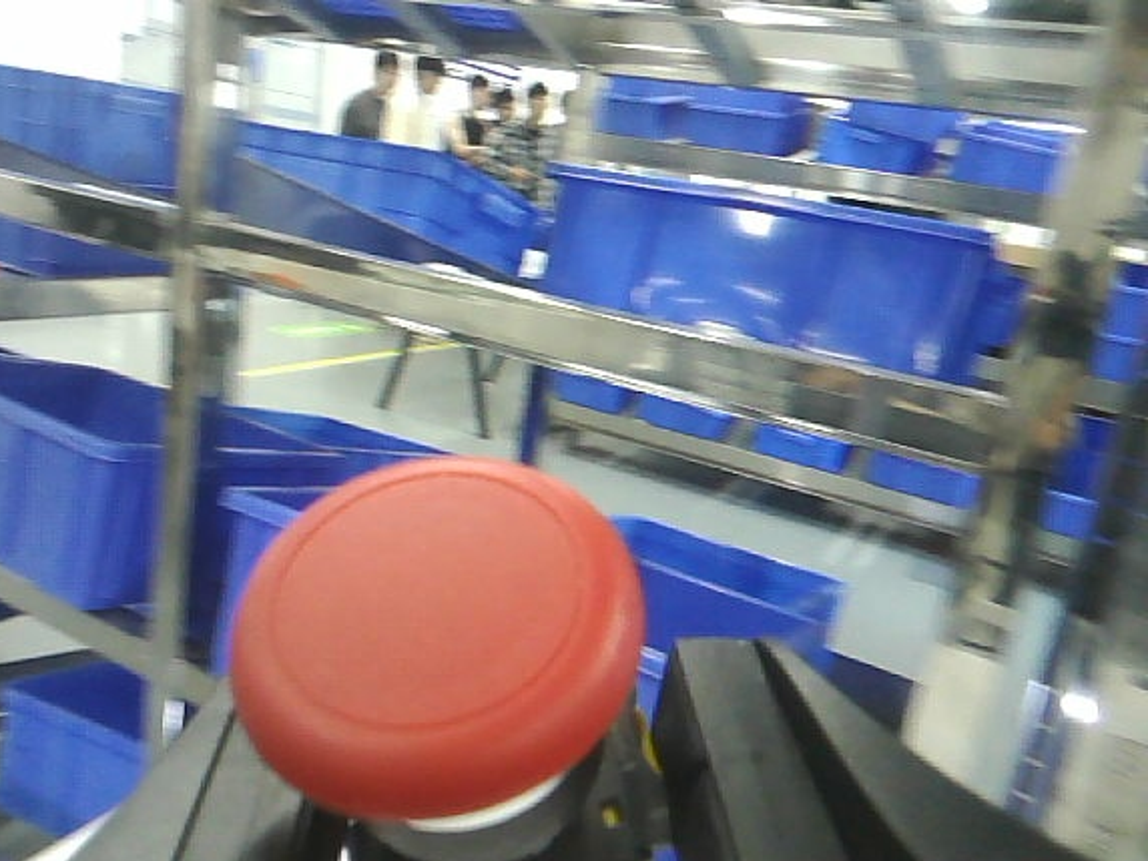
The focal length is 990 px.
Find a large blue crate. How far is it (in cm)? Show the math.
Pixel: (833, 279)
Opposite edges: (554, 232), (977, 306)
Span in pixels = √((977 - 554)² + (306 - 232)²) = 429 px
Actual span ≈ 44.1 cm
Distance = focal length × actual span / span in pixels = 990 × 44.1 / 429 = 101.8 cm
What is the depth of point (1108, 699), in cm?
58.0
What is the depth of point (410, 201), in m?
1.26
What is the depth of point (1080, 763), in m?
0.59
